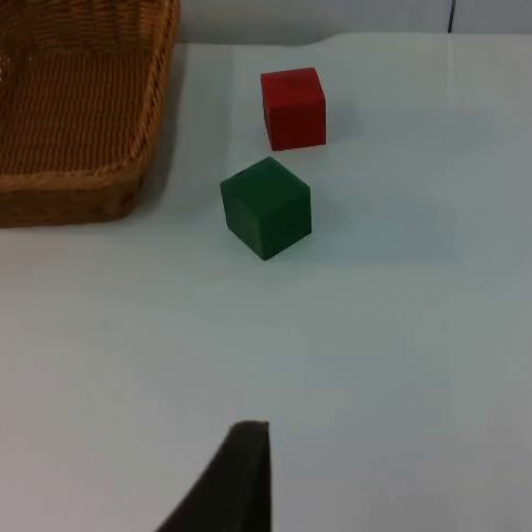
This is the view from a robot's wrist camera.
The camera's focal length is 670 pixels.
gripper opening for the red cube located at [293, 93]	5cm
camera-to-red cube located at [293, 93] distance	58cm
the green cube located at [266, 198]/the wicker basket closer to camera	The green cube
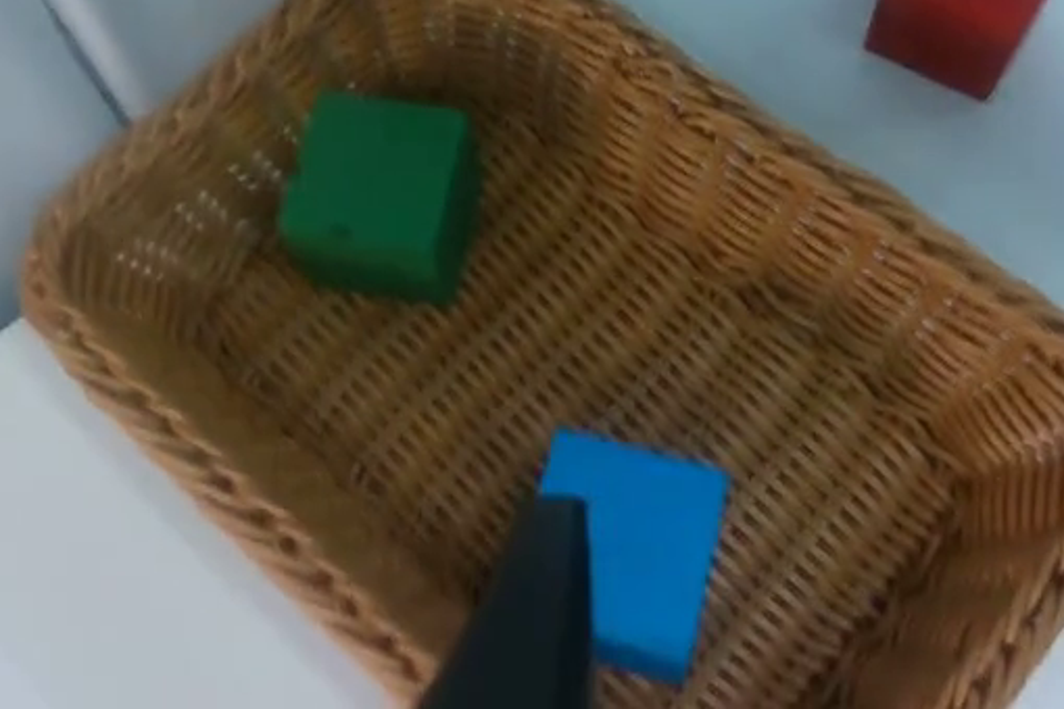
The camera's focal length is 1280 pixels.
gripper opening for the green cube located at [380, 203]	6cm
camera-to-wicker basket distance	42cm
